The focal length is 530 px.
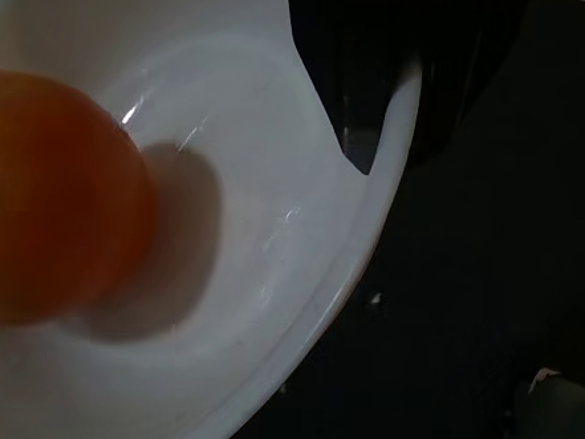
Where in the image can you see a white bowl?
[254,338]

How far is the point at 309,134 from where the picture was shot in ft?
0.43

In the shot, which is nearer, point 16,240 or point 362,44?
point 362,44

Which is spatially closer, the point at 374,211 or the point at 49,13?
the point at 374,211

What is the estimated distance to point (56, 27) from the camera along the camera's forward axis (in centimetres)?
17.5

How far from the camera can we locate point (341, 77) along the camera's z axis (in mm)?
73

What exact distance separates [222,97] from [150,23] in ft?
0.13

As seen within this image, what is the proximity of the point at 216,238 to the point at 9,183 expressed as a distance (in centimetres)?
4.8

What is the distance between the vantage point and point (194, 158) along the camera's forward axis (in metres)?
0.15

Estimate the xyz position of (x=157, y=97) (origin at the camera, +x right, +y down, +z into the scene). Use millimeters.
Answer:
(-42, -38, 169)

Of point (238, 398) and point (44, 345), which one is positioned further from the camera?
point (44, 345)

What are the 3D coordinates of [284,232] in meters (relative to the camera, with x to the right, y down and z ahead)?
(-0.002, 0.003, 0.129)

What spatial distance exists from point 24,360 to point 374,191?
0.12 m

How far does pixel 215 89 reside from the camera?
0.16 meters

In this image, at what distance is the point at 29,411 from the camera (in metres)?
0.13

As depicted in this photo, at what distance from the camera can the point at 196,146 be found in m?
0.15

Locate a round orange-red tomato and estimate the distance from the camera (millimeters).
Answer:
[28, 211], 118 millimeters

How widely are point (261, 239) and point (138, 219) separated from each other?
0.105ft

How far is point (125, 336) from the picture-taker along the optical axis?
0.469ft
